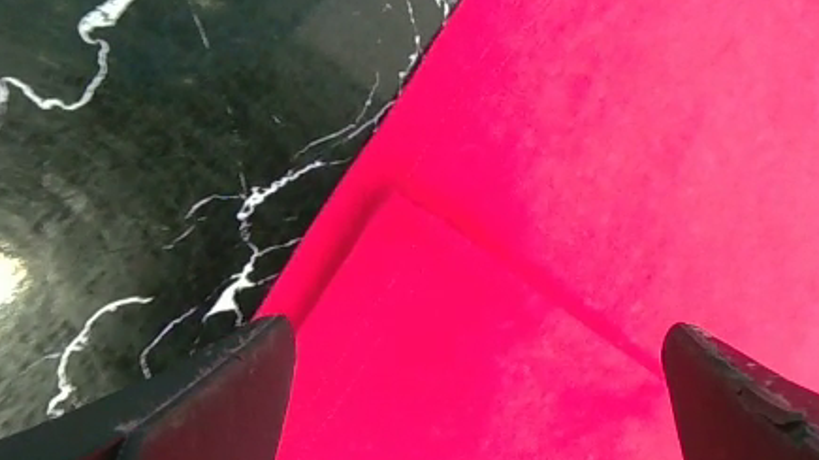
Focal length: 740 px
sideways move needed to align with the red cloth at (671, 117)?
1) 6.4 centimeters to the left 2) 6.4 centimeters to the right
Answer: 2
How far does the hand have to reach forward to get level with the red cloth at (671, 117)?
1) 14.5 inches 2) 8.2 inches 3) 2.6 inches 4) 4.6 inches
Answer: 4
